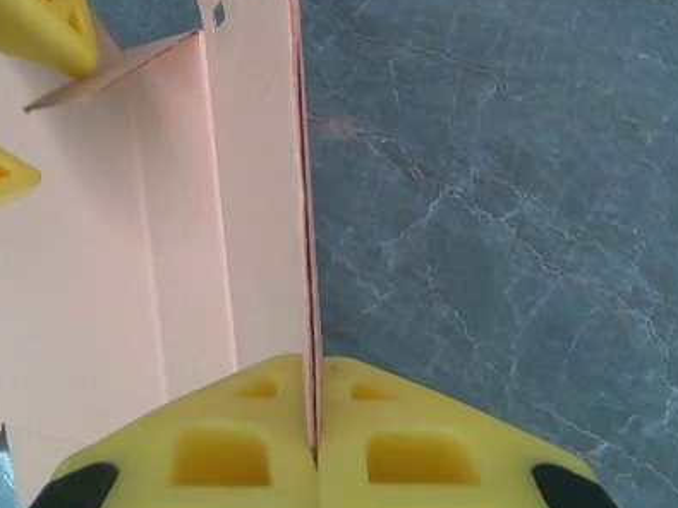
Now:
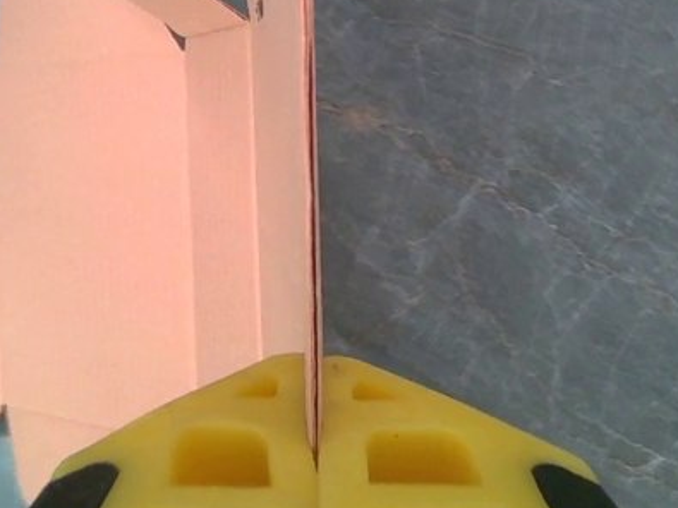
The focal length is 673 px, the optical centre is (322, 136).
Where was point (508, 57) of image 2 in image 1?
[475, 74]
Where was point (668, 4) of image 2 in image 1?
[620, 30]
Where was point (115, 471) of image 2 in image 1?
on the gripper
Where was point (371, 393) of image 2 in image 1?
on the gripper
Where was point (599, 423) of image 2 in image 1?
[552, 411]
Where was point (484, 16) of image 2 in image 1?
[454, 35]
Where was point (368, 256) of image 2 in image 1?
[343, 255]
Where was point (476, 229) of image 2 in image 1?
[443, 231]
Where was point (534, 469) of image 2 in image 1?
on the gripper
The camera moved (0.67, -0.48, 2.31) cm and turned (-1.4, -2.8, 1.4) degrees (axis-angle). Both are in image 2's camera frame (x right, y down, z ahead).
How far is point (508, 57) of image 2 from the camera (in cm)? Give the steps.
Match in image 1: (475, 74)
Lens distortion: small
Without the rotation = (475, 74) rotated by (1.4, 2.8, -1.4) degrees = (509, 52)
Disparity in y = 52 − 57 = -5 px, too small to triangulate
Depth by eye ≈ 31.7 cm
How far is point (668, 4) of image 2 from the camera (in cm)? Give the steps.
Match in image 1: (620, 30)
Lens distortion: small
Without the rotation = (620, 30) rotated by (1.4, 2.8, -1.4) degrees = (659, 3)
Disparity in x = 659 − 668 = -9 px, too small to triangulate
Depth by eye ≈ 32.1 cm
